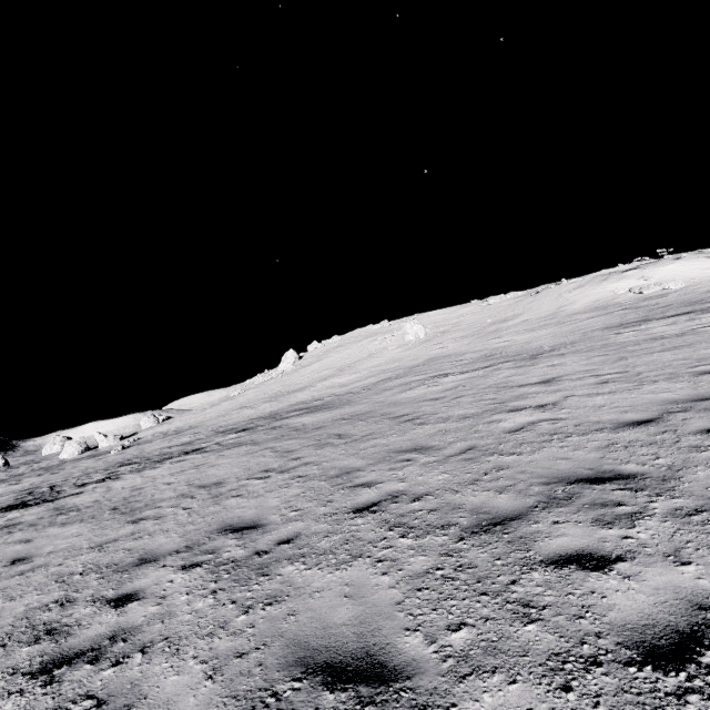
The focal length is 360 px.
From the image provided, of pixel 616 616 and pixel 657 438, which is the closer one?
pixel 616 616

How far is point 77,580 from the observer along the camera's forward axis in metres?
5.97

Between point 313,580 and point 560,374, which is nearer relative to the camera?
point 313,580

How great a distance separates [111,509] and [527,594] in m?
11.2

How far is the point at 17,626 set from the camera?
4.96 m

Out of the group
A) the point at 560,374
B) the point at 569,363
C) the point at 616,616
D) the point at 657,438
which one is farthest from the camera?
the point at 569,363

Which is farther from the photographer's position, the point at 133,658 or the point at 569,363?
the point at 569,363

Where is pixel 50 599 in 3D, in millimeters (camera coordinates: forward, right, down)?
(5523, -4738, 3806)

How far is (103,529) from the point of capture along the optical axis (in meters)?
8.45

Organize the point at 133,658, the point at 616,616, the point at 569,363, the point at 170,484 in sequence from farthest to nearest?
the point at 569,363, the point at 170,484, the point at 133,658, the point at 616,616

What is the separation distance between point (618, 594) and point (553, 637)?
0.75 m

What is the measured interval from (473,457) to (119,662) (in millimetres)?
5946

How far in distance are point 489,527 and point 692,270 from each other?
3704cm

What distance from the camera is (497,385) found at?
13.5m

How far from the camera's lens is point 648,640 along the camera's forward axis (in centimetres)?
252

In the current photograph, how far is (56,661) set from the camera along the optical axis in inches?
156

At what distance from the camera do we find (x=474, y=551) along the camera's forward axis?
13.3 feet

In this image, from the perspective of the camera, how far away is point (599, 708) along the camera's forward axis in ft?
7.15

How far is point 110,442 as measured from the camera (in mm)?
45062

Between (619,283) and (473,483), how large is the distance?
35.6 m

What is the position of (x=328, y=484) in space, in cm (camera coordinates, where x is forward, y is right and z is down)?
(762, -56, 278)

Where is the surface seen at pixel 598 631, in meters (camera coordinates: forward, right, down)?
(2.69, 1.84, 2.10)

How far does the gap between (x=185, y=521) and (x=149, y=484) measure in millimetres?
6112
